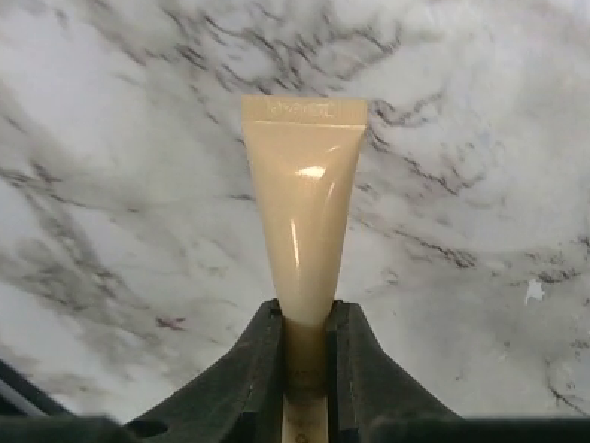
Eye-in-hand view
Is distance camera to point (52, 178) smaller than 10cm?
Options: Yes | No
Answer: No
Which lies at a shorter distance from the camera: point (543, 17) or point (240, 391)?
Options: point (240, 391) | point (543, 17)
Answer: point (240, 391)
what is distance of point (283, 358) to the camera
Options: 1.9cm | 11.8cm | 6.5cm | 3.6cm
Answer: 11.8cm
How far apart, point to point, are point (543, 17) and point (447, 151)?
Options: 5.3cm | 9.3cm
Answer: 5.3cm
Say which is more distant from the camera: point (352, 342) or point (496, 39).
Options: point (352, 342) | point (496, 39)
Answer: point (496, 39)
At what distance from the camera does point (447, 151) appear?
Options: 14.3cm | 29.6cm | 20.6cm | 10.0cm
Answer: 20.6cm
